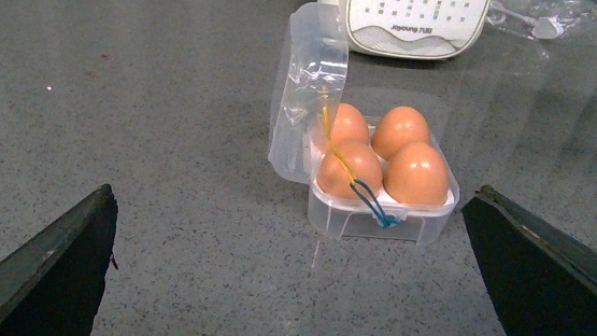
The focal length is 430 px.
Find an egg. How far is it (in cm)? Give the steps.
Pixel: (416, 172)
Opposite edges: (416, 141), (416, 205)
Size in pixels = 205 − 141 = 64 px
True size ≈ 4.2 cm
Distance = focal length × true size ÷ size in pixels = 430 × 4.2 ÷ 64 = 28.2 cm
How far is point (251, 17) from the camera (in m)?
0.658
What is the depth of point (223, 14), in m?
0.666
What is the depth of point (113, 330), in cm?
23.4
